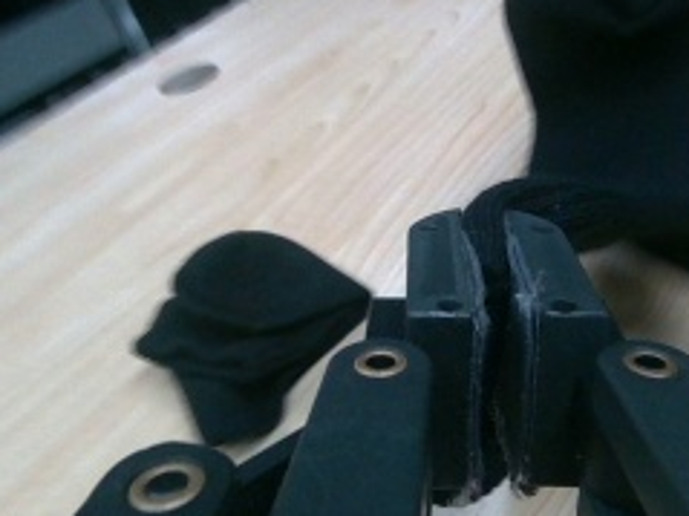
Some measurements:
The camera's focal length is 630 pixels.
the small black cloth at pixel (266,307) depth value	0.24 metres.
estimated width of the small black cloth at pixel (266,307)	0.06 metres.
